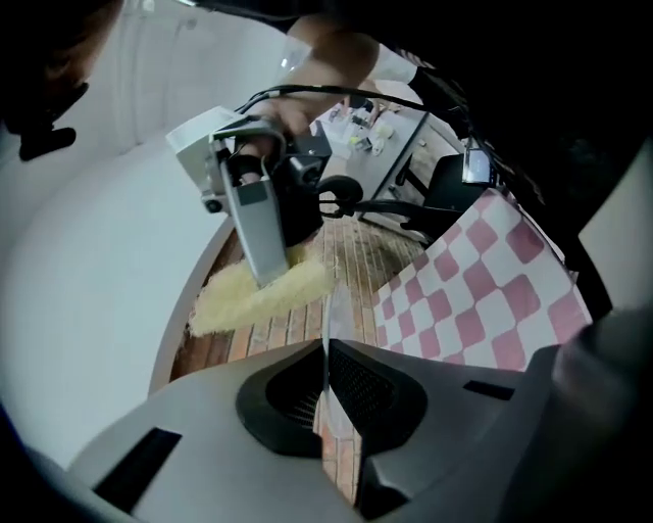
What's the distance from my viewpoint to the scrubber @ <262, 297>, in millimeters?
Approximately 89 mm
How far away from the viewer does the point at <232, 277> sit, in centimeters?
Approximately 10 cm
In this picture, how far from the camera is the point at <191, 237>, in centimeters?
Approximately 41 cm
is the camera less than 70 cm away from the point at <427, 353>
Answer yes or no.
Yes
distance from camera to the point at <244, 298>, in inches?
Approximately 3 in
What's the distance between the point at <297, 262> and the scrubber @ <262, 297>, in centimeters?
Approximately 3 cm
